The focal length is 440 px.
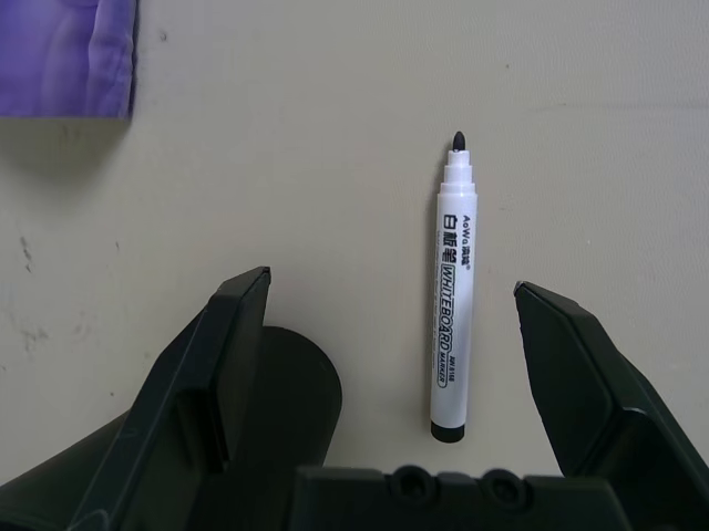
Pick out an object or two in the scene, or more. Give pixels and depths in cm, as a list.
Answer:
- black cup [291,387]: 16.8 cm

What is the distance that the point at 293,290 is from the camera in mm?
192

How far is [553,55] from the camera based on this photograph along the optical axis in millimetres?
144

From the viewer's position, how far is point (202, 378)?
0.264ft

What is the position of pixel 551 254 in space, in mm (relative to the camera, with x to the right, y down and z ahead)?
(74, -5, 162)

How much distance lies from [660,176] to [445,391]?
0.11 metres

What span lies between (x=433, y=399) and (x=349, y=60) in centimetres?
13.7

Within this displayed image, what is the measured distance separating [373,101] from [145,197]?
112mm

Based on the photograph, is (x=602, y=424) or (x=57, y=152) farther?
(x=57, y=152)

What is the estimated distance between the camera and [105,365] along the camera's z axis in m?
0.23

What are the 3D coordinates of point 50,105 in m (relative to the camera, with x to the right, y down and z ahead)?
(-0.100, -0.054, 0.142)

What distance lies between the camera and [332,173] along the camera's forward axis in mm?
173

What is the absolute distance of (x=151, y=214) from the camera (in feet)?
0.65

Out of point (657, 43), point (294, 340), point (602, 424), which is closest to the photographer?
point (602, 424)

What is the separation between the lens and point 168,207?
195 millimetres

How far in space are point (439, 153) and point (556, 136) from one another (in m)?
0.04

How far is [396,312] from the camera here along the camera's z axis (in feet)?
0.60
